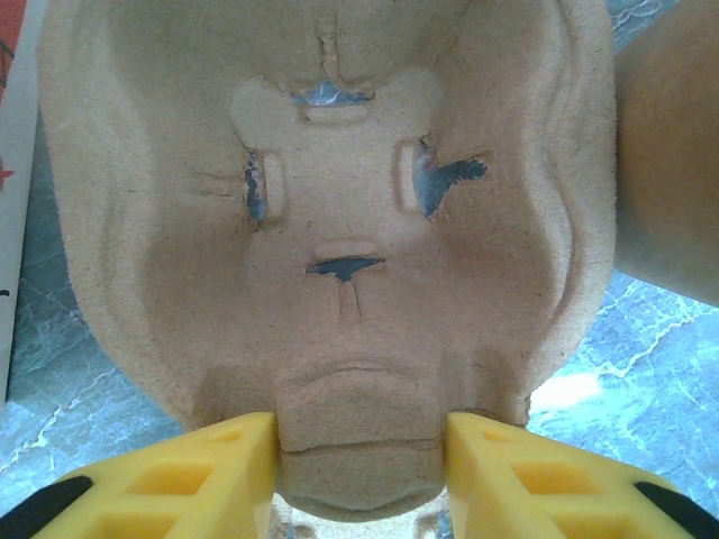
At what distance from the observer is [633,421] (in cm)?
13.4

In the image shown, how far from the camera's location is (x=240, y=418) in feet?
0.285

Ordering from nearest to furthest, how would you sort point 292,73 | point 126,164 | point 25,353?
1. point 126,164
2. point 292,73
3. point 25,353

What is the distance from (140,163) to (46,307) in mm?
71

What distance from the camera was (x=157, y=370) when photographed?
0.085 m

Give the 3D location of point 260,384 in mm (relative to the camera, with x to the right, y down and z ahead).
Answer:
(-19, 23, 90)

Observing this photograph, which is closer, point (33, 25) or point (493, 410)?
point (493, 410)

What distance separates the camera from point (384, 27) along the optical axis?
0.094 metres

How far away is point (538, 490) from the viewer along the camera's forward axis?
0.234ft

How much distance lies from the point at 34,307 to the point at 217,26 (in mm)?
95

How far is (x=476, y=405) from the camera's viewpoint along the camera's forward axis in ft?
0.295

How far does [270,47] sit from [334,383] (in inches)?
2.88

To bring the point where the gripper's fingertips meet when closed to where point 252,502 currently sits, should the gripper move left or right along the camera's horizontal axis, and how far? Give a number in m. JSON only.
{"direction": "left", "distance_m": 0.018}

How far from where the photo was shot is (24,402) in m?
0.127

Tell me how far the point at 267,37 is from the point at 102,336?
0.227ft

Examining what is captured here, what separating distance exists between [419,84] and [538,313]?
2.43 inches

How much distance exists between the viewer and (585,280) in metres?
0.081

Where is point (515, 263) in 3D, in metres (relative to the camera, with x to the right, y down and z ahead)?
(0.032, -0.001, 0.089)

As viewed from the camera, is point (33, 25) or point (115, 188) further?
point (33, 25)

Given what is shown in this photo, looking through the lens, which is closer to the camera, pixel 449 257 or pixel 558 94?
pixel 558 94

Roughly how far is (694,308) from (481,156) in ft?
0.301

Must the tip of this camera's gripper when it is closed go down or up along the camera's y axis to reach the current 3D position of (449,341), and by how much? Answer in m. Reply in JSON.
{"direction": "up", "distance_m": 0.020}

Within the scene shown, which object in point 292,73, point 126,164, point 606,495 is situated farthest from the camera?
point 292,73

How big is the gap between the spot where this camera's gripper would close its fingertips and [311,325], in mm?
25

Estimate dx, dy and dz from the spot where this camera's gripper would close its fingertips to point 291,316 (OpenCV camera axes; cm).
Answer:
(-1.6, -2.4, 0.9)

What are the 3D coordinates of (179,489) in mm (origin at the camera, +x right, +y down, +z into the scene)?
(-29, 36, 72)

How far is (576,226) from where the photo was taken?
80 millimetres
